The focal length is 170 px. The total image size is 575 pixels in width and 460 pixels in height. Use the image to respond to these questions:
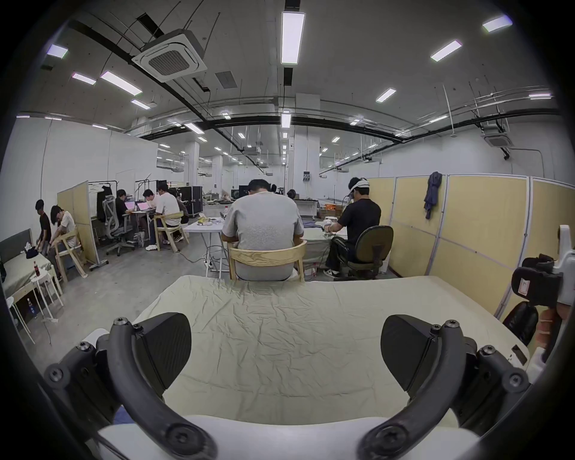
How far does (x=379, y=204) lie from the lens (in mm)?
2588

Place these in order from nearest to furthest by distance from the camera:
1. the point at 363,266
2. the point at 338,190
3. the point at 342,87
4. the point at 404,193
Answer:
the point at 363,266, the point at 404,193, the point at 342,87, the point at 338,190

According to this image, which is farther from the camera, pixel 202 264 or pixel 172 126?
pixel 172 126

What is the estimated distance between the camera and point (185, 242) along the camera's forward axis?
3162 mm

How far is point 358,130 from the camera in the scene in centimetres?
542.3

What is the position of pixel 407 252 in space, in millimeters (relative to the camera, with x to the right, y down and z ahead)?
(1559, 277, 1869)

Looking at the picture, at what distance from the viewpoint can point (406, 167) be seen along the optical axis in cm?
657.0

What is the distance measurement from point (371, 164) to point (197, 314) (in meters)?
3.72

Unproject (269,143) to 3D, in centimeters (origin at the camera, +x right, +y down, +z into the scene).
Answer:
(-86.2, -411.0, 727.3)

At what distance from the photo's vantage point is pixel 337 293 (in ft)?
3.03

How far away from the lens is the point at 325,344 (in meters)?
0.56

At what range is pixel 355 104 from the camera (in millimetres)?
5805

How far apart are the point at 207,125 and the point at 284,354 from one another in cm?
695.3

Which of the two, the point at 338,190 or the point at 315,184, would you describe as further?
the point at 338,190

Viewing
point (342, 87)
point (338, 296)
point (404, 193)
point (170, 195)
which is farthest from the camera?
point (342, 87)

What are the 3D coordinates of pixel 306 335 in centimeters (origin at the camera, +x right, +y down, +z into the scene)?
(7.8, 43.2, 61.8)

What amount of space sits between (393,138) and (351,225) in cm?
658.1

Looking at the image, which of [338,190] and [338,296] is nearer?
[338,296]

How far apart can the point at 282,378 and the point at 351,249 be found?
1331 millimetres

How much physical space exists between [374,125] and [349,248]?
7006 mm

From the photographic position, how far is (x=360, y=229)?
5.007 feet

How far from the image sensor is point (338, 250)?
179.6 cm

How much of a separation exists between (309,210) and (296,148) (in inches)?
97.97
